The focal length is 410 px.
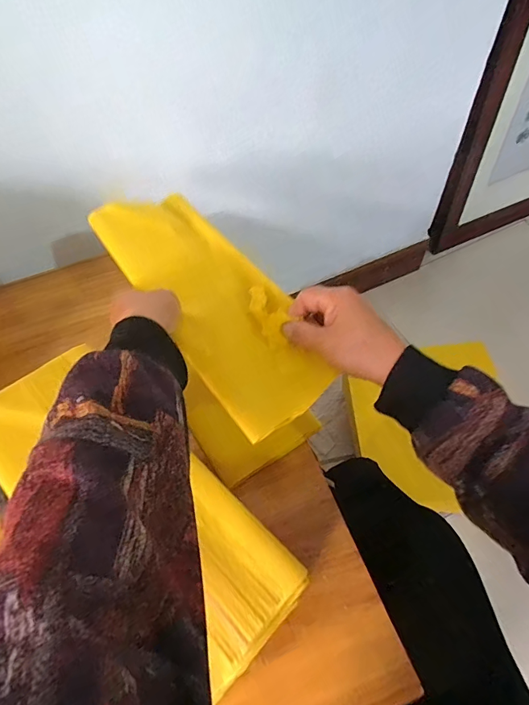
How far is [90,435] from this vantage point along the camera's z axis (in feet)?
0.727

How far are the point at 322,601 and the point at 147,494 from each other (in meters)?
0.267

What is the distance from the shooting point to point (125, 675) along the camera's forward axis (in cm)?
15.5

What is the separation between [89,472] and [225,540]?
0.162m

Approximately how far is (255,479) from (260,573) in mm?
137

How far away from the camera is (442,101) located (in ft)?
2.776

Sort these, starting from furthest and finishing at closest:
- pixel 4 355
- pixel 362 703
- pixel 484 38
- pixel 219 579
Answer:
1. pixel 484 38
2. pixel 4 355
3. pixel 362 703
4. pixel 219 579

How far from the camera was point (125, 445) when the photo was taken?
0.226m

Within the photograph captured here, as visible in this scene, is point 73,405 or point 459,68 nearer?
point 73,405

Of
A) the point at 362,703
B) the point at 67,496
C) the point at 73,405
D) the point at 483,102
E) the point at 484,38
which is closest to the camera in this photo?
the point at 67,496

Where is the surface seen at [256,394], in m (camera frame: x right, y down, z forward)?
(-0.008, 0.039, 0.378)

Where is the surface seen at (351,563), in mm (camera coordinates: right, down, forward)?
(87, 209, 411)

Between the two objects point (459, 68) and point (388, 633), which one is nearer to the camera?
point (388, 633)

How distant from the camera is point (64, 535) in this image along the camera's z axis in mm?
178

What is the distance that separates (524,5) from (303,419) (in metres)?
0.899

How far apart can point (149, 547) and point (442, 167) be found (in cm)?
100.8

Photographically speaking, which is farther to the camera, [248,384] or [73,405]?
[248,384]

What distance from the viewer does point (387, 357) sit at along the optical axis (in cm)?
34.1

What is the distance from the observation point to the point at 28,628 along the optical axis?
0.484 ft

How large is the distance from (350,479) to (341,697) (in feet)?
1.314

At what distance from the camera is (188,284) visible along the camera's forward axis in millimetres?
429

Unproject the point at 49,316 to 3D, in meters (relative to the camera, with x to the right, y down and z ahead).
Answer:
(-0.320, -0.053, 0.617)

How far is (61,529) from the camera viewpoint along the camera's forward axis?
0.181 m
